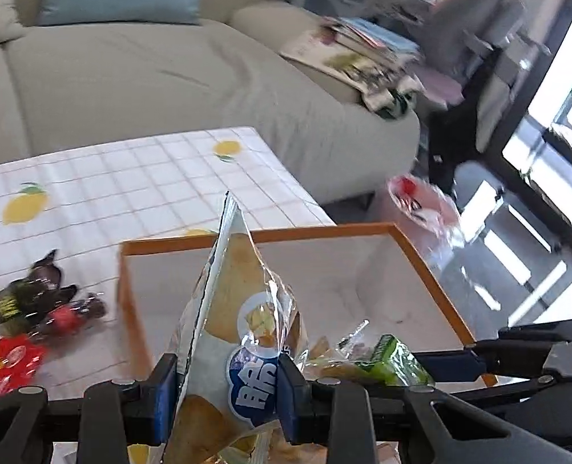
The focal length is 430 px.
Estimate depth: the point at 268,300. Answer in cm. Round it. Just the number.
14
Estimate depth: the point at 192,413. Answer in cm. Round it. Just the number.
12
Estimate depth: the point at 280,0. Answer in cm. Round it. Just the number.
141
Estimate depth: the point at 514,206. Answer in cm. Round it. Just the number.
201
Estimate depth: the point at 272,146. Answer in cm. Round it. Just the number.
86
